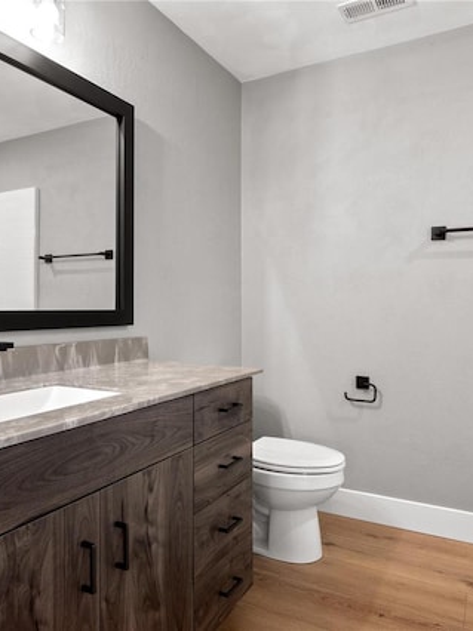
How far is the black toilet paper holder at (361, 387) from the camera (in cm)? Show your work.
Opposite edges: (343, 392), (379, 392)
Real size ≈ 18.5 cm
Size in pixels = 379 − 343 = 36 px
Focal length ≈ 500 px
Distance from the camera = focal length × real size / size in pixels = 500 × 18.5 / 36 = 256.9 cm
